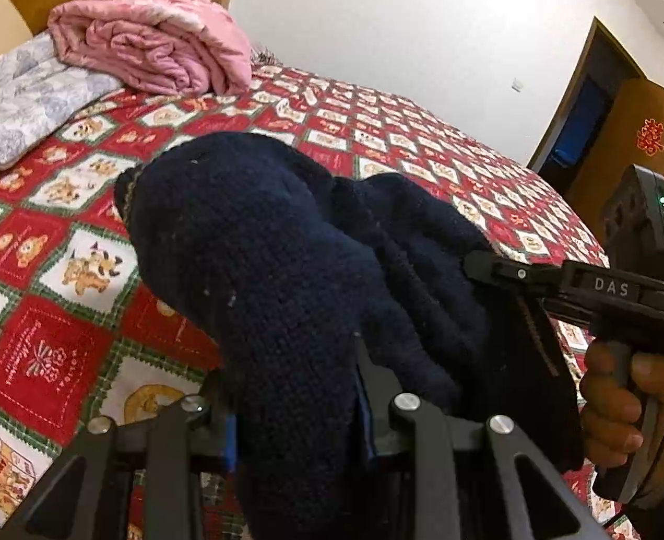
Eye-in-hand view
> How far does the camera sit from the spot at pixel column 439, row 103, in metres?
About 1.916 m
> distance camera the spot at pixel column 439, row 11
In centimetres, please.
About 146.4 cm
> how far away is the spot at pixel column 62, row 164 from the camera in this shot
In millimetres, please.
About 279 mm
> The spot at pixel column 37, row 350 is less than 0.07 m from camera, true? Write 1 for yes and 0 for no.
0
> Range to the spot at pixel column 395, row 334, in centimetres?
About 11.6 cm
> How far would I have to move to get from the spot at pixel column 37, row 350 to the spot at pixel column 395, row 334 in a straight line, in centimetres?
About 22.2 cm
